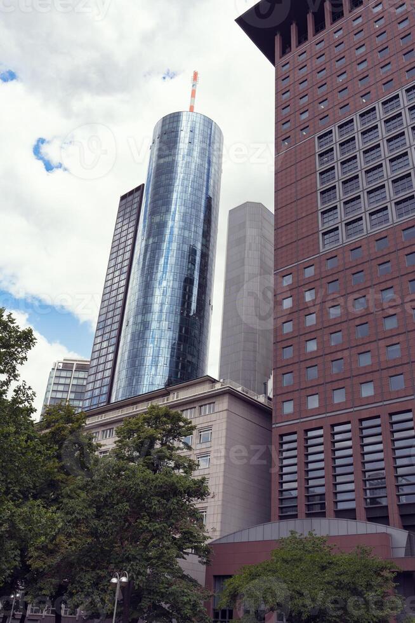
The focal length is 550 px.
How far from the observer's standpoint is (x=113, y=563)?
3666 centimetres

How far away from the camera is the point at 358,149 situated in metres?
74.0

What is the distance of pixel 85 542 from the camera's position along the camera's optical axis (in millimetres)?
36781

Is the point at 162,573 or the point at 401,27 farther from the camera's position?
the point at 401,27

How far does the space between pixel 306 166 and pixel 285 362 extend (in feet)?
100

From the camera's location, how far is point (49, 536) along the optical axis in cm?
3259

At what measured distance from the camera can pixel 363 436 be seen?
56594 millimetres

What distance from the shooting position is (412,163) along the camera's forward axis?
66.6 meters

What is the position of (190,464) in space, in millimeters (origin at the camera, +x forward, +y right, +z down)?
(43781, -1347, 12227)

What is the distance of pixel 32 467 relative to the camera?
3272 centimetres

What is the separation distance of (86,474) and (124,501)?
214 inches

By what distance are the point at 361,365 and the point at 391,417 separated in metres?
6.84

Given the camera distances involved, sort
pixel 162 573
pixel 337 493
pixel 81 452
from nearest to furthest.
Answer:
pixel 162 573, pixel 81 452, pixel 337 493

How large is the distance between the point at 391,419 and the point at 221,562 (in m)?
22.2

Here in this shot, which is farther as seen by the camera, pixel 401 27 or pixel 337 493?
pixel 401 27

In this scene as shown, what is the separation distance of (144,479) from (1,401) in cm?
1197

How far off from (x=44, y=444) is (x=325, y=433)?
1192 inches

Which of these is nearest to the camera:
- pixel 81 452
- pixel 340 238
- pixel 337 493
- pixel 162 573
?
pixel 162 573

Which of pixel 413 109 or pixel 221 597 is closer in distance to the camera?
pixel 221 597

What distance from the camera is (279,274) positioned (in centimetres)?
7400

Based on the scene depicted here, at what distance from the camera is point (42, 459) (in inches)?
1353

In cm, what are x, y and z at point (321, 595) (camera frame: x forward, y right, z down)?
(3212, 670, 1666)

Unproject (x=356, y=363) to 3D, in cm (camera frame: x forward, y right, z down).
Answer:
(6022, 1647, 577)
